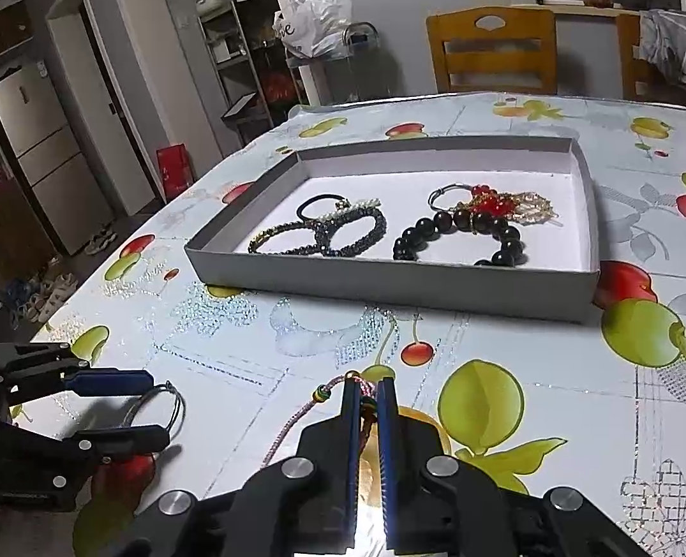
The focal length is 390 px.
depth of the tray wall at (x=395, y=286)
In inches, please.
I'd say 8.9 inches.
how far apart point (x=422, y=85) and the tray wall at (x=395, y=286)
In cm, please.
The distance is about 132.6 centimetres.
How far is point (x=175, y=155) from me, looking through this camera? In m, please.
Approximately 2.163 metres.
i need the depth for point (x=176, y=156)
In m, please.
I'd say 2.167 metres.
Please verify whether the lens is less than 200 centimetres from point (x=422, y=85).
Yep.
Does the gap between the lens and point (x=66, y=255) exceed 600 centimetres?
Nope.
